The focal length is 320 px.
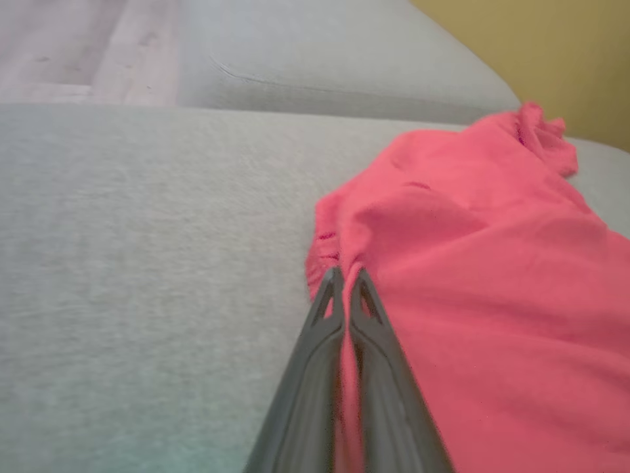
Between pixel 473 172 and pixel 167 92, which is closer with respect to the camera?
pixel 473 172

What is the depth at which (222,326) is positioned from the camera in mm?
125

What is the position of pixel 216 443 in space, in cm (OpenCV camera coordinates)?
(-3.1, 6.5, 9.9)

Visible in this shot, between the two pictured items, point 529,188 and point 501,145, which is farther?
point 501,145

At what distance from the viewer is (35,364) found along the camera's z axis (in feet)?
0.351

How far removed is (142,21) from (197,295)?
1.529 m

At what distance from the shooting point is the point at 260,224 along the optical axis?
0.542 ft

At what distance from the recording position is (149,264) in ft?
0.456

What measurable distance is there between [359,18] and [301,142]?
0.432m

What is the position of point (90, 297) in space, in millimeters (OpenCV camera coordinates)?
(-84, 23, 125)

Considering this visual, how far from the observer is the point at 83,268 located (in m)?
0.133

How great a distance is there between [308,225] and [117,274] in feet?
0.283

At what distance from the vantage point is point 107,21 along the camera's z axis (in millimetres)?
1216

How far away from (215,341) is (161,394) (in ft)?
0.077

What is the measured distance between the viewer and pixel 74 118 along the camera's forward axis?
0.214 m

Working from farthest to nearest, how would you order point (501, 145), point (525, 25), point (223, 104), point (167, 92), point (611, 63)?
point (167, 92), point (525, 25), point (611, 63), point (223, 104), point (501, 145)

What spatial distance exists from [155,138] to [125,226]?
0.265 feet

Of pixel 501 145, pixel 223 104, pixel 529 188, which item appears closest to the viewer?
pixel 529 188

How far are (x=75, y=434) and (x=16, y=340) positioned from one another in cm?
4.1

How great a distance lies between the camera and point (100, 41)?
1099 millimetres

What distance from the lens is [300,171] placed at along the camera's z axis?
20.4 centimetres

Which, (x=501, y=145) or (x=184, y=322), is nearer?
(x=184, y=322)

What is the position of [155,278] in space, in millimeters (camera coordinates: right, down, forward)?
(-64, 17, 135)
